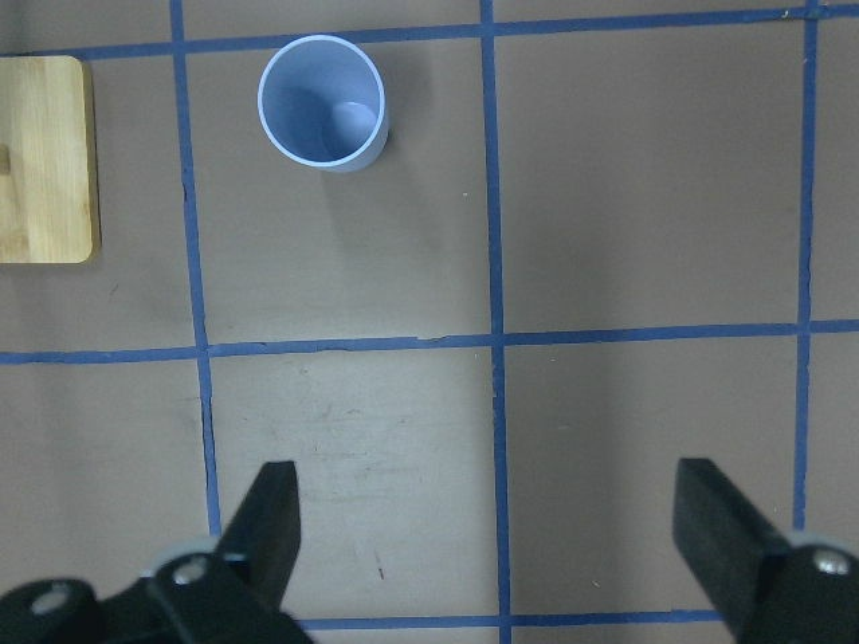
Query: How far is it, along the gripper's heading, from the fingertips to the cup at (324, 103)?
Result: Approx. 34.1 cm
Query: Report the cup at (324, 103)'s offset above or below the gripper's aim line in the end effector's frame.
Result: Up 13.2 cm
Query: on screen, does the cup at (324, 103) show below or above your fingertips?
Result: Above
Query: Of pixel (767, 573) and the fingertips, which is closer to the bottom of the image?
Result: Pixel (767, 573)
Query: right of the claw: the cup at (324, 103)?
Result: No
